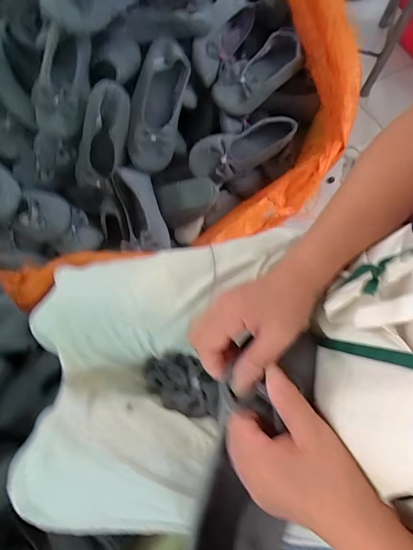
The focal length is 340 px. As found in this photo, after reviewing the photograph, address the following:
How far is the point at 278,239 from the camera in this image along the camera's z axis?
414 mm

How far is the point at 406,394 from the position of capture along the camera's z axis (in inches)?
7.87

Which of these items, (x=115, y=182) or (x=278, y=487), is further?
(x=115, y=182)

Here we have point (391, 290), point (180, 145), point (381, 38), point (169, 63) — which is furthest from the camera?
point (381, 38)

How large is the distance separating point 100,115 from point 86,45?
131 millimetres

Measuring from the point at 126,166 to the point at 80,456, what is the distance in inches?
20.79

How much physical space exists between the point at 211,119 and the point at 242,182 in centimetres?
16.4

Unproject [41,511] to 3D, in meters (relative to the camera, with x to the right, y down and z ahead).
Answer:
(-0.173, 0.249, 0.358)

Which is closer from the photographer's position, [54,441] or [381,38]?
[54,441]

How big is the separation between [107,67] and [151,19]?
13.5cm

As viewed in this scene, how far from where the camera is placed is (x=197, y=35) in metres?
0.687

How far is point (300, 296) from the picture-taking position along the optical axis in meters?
0.286

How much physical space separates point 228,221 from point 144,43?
0.379m

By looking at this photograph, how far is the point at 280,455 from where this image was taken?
0.242 meters

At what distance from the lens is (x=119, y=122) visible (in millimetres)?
629

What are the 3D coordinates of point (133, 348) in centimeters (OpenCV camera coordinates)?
(-8.8, 8.9, 41.2)

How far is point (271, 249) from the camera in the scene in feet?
1.329

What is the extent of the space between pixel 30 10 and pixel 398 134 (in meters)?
0.835

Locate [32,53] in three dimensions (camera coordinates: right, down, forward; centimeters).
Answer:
(-38.2, -48.8, 75.0)

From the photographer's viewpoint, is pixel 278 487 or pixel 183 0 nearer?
pixel 278 487

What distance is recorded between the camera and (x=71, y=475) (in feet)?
1.153

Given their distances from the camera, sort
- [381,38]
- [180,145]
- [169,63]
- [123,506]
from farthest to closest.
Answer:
[381,38]
[180,145]
[169,63]
[123,506]

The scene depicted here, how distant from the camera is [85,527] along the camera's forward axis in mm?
356
